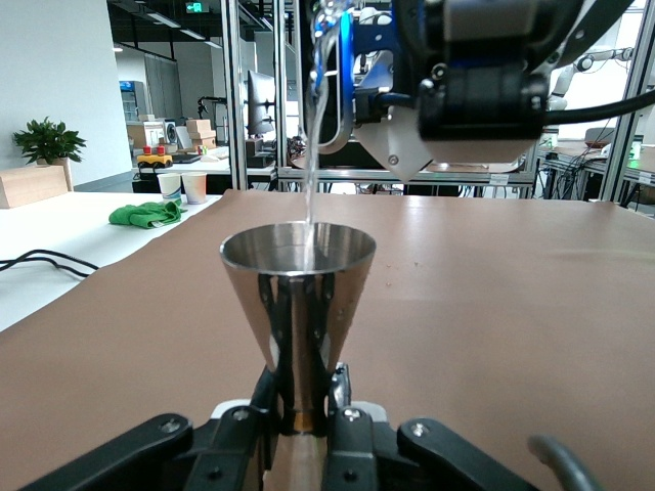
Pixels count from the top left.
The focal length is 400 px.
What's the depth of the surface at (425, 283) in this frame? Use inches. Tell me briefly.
Around 24.5 inches.
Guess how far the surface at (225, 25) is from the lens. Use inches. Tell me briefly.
About 44.5 inches.
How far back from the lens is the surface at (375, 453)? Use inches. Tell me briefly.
About 3.8 inches.
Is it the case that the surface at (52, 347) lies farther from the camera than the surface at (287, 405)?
Yes
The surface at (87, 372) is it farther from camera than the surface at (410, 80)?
Yes
